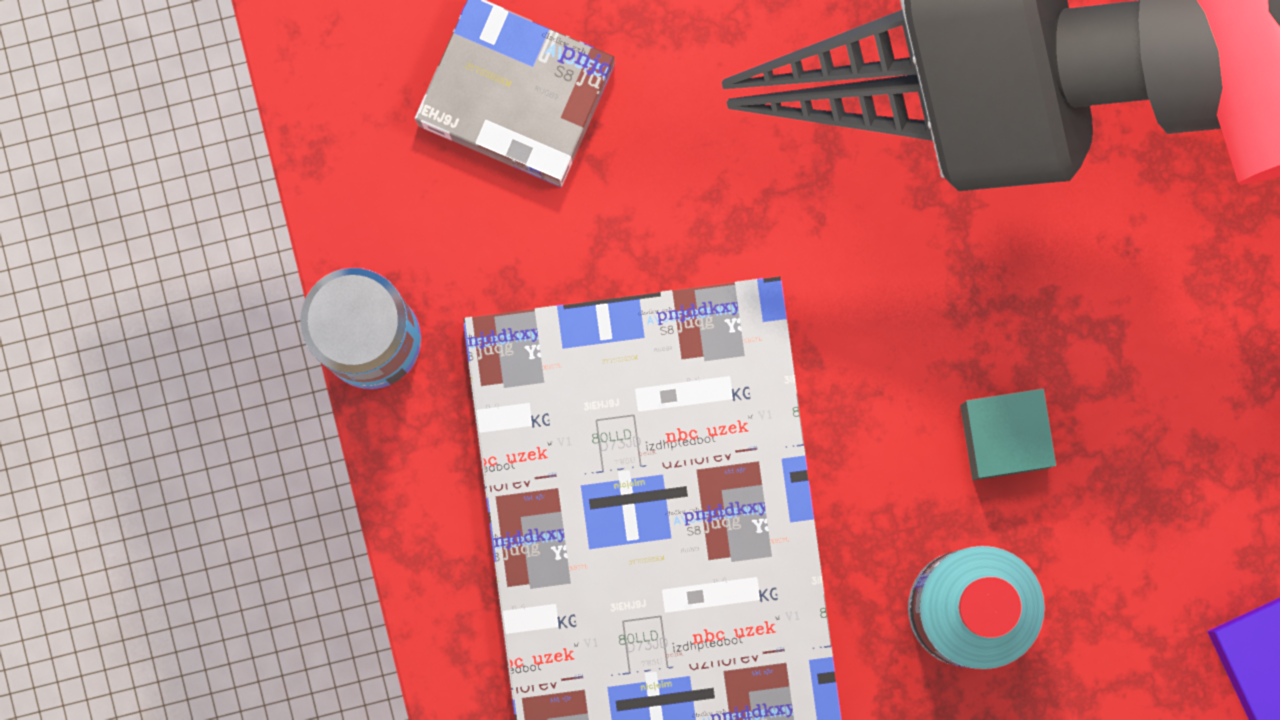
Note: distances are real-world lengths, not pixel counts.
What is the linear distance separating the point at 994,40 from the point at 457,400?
40.8 centimetres

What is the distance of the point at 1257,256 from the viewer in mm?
2033

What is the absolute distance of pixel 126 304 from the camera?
268.0 cm

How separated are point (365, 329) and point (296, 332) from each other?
2.590 ft

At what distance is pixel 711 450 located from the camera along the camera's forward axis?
2004mm

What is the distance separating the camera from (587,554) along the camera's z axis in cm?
200.0

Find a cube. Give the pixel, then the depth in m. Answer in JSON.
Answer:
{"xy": [1007, 434], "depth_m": 1.985}

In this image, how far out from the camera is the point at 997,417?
6.515 ft

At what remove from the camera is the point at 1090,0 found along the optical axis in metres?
2.042

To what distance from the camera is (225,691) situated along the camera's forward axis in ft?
8.729

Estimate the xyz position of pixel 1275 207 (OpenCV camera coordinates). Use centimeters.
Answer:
(34.0, -8.2, 203.4)

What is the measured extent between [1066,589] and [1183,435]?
103mm

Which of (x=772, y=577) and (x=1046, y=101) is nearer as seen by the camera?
(x=1046, y=101)

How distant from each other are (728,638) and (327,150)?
338mm

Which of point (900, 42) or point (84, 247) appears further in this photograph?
point (84, 247)

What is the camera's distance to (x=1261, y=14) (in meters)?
1.704

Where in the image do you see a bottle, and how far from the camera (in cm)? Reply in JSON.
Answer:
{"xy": [976, 607], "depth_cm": 187.6}

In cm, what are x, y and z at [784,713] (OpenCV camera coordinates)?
(7.6, 18.6, 199.4)
